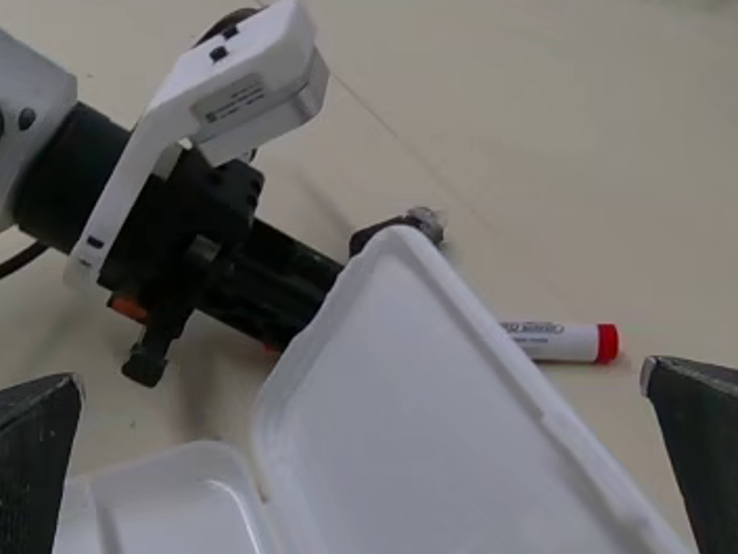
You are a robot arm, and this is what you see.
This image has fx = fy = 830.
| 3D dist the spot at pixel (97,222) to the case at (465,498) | 14.0 cm |
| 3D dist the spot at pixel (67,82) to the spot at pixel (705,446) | 23.8 cm |
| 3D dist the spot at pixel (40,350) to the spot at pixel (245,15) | 15.0 cm |
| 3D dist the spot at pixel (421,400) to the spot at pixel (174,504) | 9.8 cm |
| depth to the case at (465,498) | 19.6 cm |
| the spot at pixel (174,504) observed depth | 26.0 cm |
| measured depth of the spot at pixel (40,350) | 31.2 cm |
